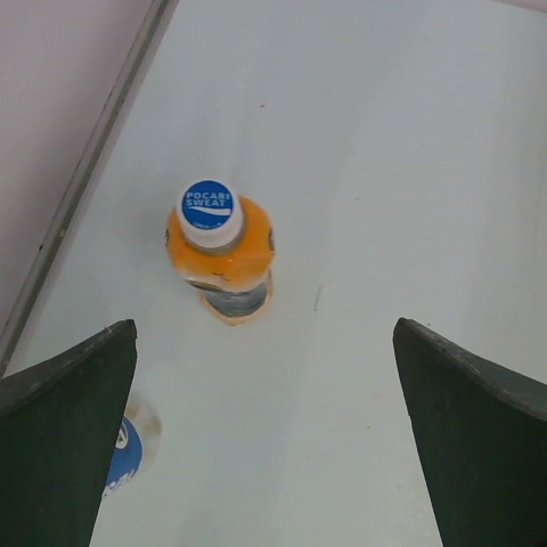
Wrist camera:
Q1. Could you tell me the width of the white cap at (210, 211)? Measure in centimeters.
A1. 2.9 cm

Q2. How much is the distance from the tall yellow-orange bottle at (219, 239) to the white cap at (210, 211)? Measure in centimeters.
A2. 1.6 cm

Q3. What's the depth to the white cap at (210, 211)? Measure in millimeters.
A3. 209 mm

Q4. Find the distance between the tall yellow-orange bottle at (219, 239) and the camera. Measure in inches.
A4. 8.6 in

